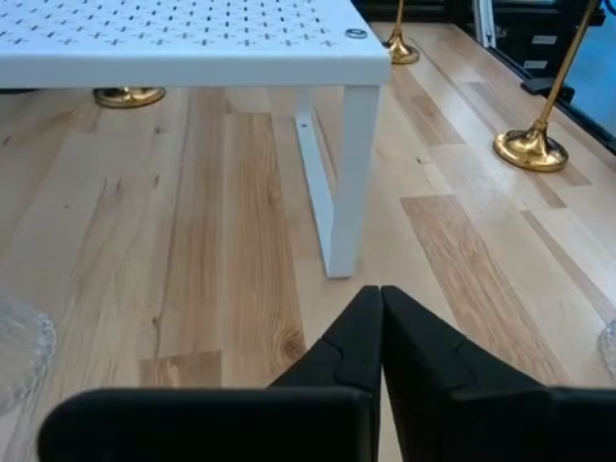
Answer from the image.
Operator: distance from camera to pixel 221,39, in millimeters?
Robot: About 174 millimeters.
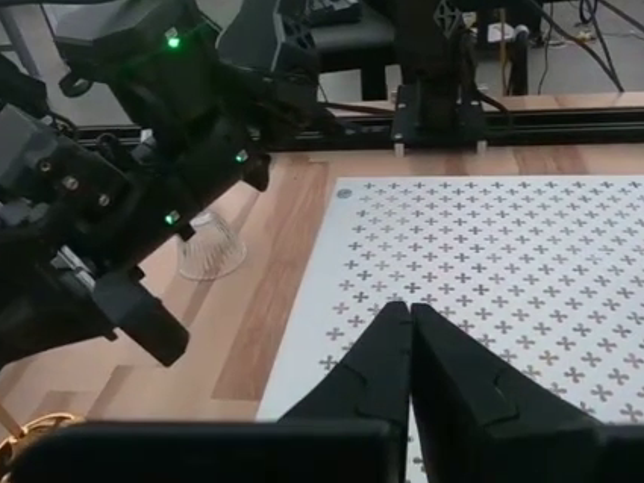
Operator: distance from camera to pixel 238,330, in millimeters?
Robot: About 417 millimeters.
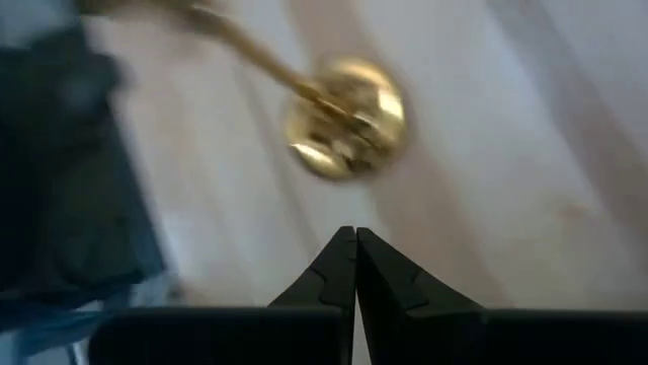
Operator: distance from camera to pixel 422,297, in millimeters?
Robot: About 61 millimeters.
